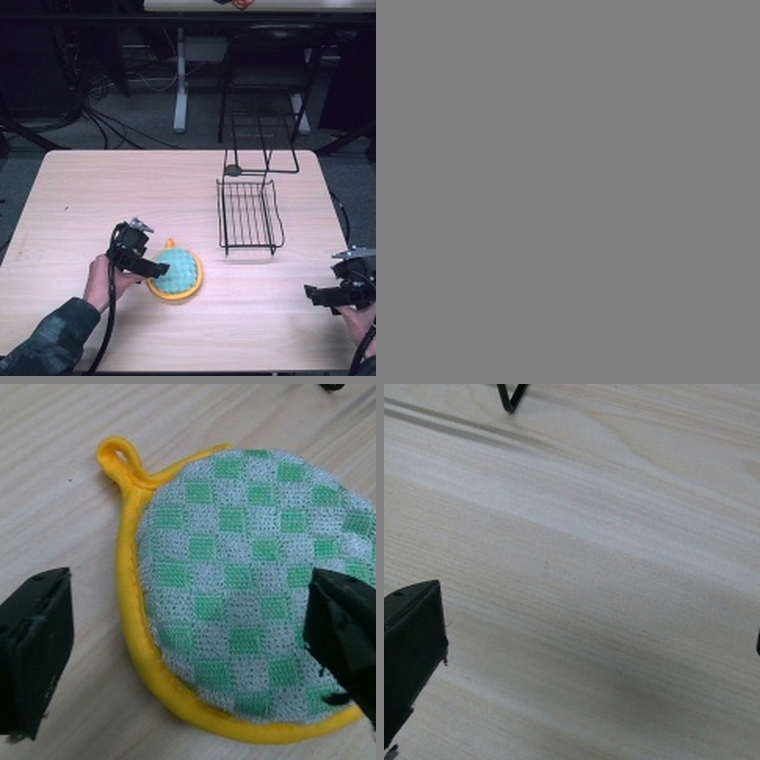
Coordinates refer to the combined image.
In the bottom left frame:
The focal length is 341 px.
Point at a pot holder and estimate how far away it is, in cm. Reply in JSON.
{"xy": [258, 579], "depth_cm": 12.1}
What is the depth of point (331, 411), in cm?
18.8
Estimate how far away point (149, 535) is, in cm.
12.5
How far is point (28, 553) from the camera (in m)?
0.141
